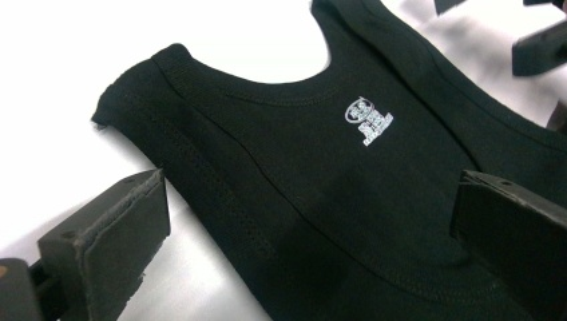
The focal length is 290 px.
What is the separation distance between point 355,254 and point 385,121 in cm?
8.3

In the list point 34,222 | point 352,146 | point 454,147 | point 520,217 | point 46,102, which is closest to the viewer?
point 520,217

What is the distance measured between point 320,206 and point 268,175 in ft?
0.087

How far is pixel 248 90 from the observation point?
14.7 cm

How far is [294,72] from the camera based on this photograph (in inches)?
6.60

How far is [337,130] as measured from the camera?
15.3 centimetres

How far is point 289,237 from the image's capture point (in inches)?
4.59

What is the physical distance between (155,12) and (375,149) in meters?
0.140

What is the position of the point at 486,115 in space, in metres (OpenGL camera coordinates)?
(0.140, 0.031, -0.199)

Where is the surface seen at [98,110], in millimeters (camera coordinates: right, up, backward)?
(-75, 20, -117)

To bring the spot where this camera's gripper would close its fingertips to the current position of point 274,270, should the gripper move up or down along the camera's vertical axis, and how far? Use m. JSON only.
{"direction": "down", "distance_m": 0.034}

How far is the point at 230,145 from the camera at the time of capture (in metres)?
0.128

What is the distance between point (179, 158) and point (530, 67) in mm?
184

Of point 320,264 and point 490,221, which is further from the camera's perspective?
point 320,264

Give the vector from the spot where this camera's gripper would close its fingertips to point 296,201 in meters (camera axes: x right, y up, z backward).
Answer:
(-0.004, -0.010, -0.012)

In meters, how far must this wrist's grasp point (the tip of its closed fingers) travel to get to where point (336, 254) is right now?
0.034

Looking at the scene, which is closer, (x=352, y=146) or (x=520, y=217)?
(x=520, y=217)

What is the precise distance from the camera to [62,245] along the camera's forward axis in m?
0.052

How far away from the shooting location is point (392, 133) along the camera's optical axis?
0.540 ft

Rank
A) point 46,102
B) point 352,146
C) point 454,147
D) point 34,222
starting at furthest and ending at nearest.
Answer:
point 454,147, point 352,146, point 46,102, point 34,222

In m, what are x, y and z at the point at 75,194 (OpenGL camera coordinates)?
(-0.075, -0.012, -0.103)

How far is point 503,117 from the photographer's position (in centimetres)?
20.1

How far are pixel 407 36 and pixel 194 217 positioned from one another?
7.69 inches

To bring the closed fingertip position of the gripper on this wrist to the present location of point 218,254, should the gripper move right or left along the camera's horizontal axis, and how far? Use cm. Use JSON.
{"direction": "left", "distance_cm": 3.4}

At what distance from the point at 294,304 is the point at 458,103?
0.172 metres

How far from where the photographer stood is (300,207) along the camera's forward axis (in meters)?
0.124

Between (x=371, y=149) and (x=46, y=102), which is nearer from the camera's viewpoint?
(x=46, y=102)
